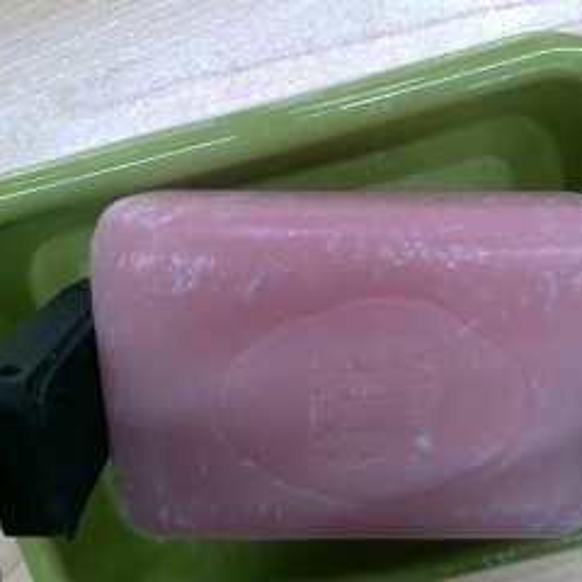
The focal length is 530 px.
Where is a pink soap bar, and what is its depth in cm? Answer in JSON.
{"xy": [372, 345], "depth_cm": 6.4}
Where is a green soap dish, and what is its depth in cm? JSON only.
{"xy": [532, 112], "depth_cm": 9.7}
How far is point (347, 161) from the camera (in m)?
0.105
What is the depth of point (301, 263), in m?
0.061
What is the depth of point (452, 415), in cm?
6.7
